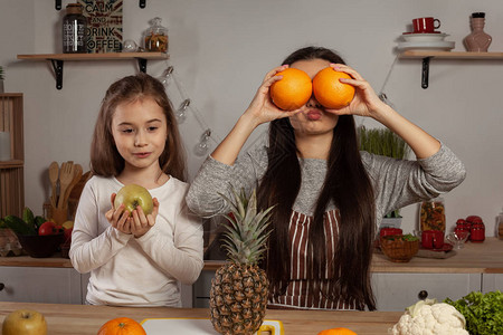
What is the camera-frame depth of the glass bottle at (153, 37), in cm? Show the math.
Opposite edges: (155, 17), (155, 52)
Actual span across the view ≈ 15.7 cm
Span in the image = 52 − 17 = 35 px
Focal length ≈ 580 px
Depth = focal length × actual span ÷ span in the image = 580 × 15.7 ÷ 35 = 260.2 cm
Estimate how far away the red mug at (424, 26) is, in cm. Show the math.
Opposite edges: (411, 25), (440, 25)
Actual span across the view ≈ 12.4 cm
Span in the image = 440 − 411 = 29 px
Depth = focal length × actual span ÷ span in the image = 580 × 12.4 ÷ 29 = 248.0 cm
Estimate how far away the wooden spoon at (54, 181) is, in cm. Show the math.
Opposite edges: (53, 161), (53, 206)
Actual span across the view ≈ 21.4 cm
Span in the image = 206 − 161 = 45 px
Depth = focal length × actual span ÷ span in the image = 580 × 21.4 ÷ 45 = 275.8 cm
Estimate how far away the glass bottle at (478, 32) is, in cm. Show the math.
Opposite edges: (477, 12), (477, 52)
Actual span across the view ≈ 17.7 cm
Span in the image = 52 − 12 = 40 px
Depth = focal length × actual span ÷ span in the image = 580 × 17.7 ÷ 40 = 256.6 cm
